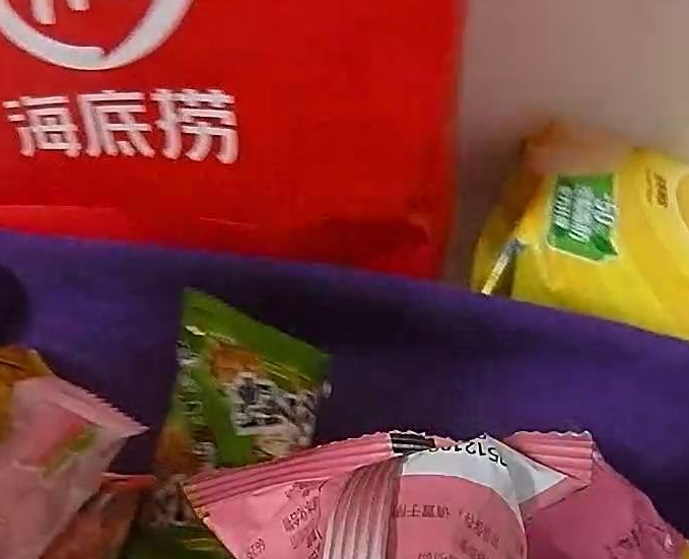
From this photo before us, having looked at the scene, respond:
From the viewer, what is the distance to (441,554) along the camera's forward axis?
74 millimetres

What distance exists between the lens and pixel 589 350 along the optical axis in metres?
0.205

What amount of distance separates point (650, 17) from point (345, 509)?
0.250 m

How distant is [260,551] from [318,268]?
5.54 inches

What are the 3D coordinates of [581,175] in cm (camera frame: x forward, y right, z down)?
(24.1, 9.5, -4.6)

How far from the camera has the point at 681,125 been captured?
262mm

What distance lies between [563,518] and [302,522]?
0.223 feet

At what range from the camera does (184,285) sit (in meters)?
0.235

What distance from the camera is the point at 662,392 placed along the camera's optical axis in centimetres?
19.4

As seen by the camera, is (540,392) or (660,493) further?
(540,392)

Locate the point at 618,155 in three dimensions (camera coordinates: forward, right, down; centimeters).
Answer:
(25.3, 11.7, -5.9)

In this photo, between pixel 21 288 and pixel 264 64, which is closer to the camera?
pixel 264 64

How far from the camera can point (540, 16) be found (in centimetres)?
24.8

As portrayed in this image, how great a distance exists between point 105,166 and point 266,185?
0.064 m

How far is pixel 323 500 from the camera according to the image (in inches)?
3.58

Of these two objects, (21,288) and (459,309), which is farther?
(21,288)

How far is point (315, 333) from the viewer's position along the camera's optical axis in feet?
0.753

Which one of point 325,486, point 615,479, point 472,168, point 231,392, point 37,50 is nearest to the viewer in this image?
point 325,486

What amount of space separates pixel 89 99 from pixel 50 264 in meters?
0.081

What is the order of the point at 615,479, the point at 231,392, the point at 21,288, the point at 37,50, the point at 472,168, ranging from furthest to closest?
the point at 472,168 > the point at 21,288 > the point at 37,50 > the point at 231,392 > the point at 615,479

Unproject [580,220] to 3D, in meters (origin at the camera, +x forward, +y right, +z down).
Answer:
(0.225, 0.088, -0.025)

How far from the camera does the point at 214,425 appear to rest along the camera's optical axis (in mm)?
157

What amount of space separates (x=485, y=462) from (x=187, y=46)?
0.491 feet
